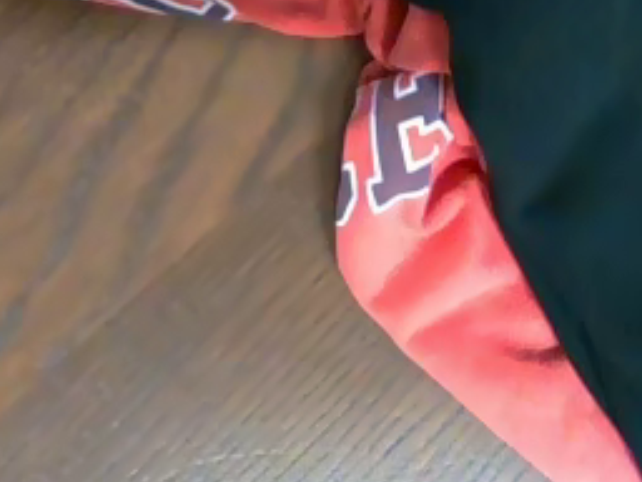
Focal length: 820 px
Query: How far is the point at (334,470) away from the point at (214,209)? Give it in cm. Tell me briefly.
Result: approx 8.9 centimeters
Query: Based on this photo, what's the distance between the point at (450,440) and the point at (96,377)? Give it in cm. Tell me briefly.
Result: The distance is about 11.1 centimeters.
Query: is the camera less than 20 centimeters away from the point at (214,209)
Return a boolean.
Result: False
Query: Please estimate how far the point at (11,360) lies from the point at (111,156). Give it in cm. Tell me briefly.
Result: I get 6.9 centimeters.
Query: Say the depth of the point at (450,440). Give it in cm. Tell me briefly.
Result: Maybe 25.2 centimeters.
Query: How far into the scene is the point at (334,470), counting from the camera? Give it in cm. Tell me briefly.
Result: It's about 25.1 centimeters away.
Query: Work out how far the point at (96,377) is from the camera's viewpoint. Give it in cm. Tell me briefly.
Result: It's about 25.0 centimeters away.
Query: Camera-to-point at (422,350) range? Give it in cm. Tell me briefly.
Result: That's 24.7 centimeters.
